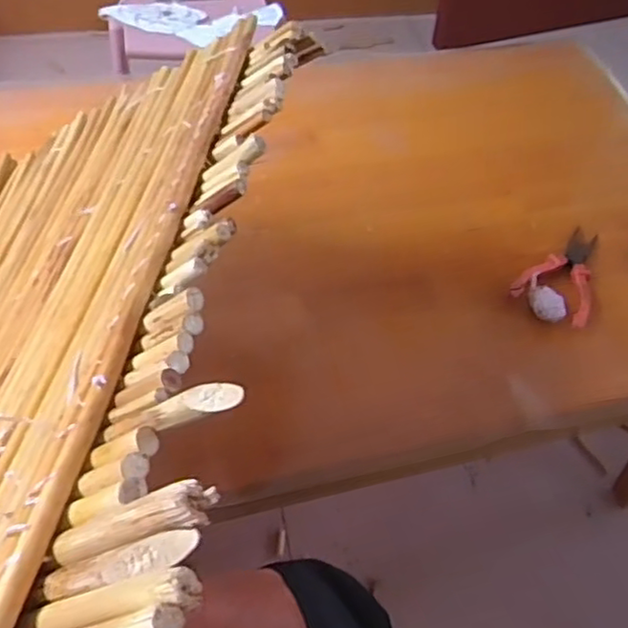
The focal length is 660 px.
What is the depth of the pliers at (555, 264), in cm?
68.4
